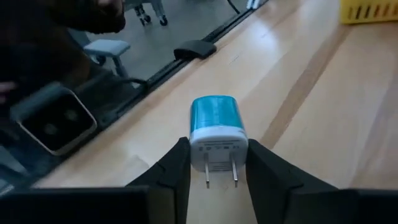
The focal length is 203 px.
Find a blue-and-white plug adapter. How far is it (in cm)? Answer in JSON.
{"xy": [218, 130], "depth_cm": 9.4}
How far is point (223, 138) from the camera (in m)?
0.092
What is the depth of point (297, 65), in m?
0.189
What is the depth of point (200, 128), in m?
0.098
